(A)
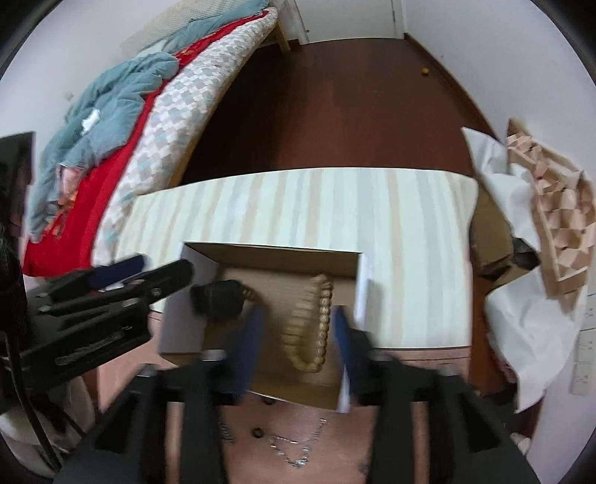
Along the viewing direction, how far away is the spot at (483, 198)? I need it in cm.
The distance between the lens and the spot at (483, 198) is 48.4cm.
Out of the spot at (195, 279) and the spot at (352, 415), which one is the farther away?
Of the spot at (195, 279) and the spot at (352, 415), the more distant from the viewpoint is the spot at (195, 279).
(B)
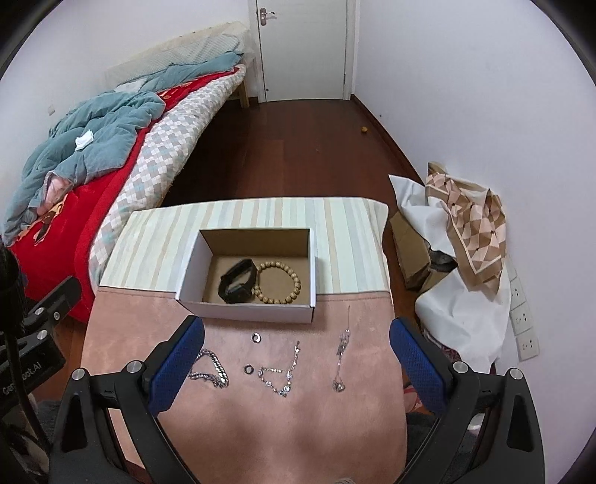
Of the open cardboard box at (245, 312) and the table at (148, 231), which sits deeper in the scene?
Seen from the camera, of the open cardboard box at (245, 312) and the table at (148, 231) the further one is the table.
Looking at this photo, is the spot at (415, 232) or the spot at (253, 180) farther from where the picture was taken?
Given the spot at (415, 232) and the spot at (253, 180), the farther one from the lens is the spot at (253, 180).
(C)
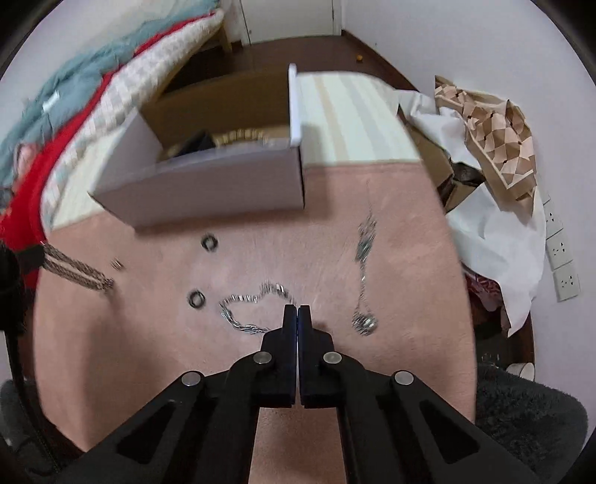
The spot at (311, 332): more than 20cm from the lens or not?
No.
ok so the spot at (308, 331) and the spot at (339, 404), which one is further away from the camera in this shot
For the spot at (308, 331) versus the spot at (339, 404), the deeper object is the spot at (308, 331).
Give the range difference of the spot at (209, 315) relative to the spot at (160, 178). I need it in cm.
The front-to-back separation from the spot at (160, 178) back to the spot at (209, 315) is 2.4cm.
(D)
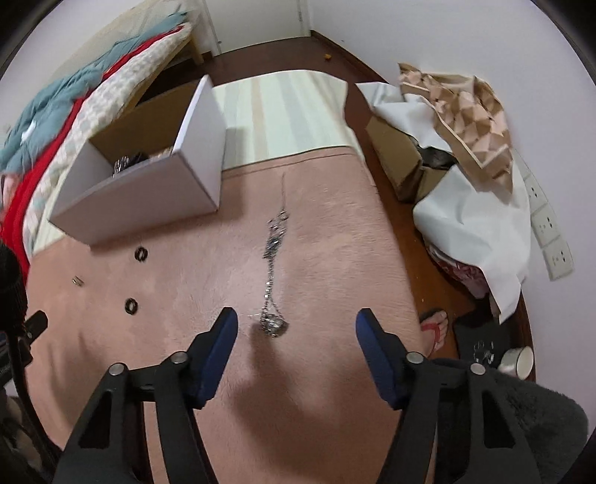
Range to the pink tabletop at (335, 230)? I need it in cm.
The depth of the pink tabletop at (335, 230) is 16.3cm.
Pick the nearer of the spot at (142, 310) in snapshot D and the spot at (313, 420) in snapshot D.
Of the spot at (142, 310) in snapshot D and the spot at (313, 420) in snapshot D, the shallower in depth is the spot at (313, 420) in snapshot D.
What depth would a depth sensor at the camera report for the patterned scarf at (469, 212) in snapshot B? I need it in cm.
Looking through the camera, the patterned scarf at (469, 212) in snapshot B is about 60.6cm away.
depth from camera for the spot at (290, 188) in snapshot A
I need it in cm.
The distance from the camera to the spot at (290, 188) in snapshot A is 29.1cm.
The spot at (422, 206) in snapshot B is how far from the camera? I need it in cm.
The distance between the lens and the spot at (422, 206) in snapshot B is 73.6cm.
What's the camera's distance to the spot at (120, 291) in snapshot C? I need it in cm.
The distance between the camera and the spot at (120, 291) in snapshot C comes out to 17.0cm.
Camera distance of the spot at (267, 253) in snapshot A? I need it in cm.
The distance between the camera and the spot at (267, 253) in snapshot A comes out to 20.8cm.
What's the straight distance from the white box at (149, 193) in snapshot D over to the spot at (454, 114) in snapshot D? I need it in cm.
Taking depth into account, the white box at (149, 193) in snapshot D and the spot at (454, 114) in snapshot D are 72.5cm apart.
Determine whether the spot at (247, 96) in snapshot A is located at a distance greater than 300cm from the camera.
No.
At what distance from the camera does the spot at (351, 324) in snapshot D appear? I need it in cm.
The depth of the spot at (351, 324) in snapshot D is 13.7cm.
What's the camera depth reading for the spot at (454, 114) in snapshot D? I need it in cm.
The distance from the camera to the spot at (454, 114) in snapshot D is 44.6cm.
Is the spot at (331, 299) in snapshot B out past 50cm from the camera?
No.
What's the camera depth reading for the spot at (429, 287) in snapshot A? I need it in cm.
The distance from the camera to the spot at (429, 287) in snapshot A is 20.7cm.
